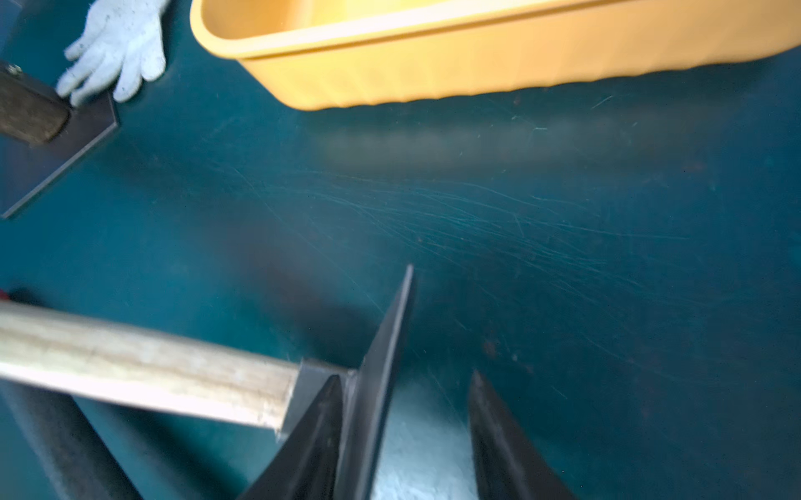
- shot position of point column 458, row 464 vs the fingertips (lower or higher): lower
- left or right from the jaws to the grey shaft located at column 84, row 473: left
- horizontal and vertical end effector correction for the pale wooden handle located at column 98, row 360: left 11.3 cm and up 0.4 cm
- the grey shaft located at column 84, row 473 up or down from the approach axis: down
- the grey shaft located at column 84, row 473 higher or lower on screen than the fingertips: lower
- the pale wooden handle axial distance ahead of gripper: 1.2 cm
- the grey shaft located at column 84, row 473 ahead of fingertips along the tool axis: 1.9 cm
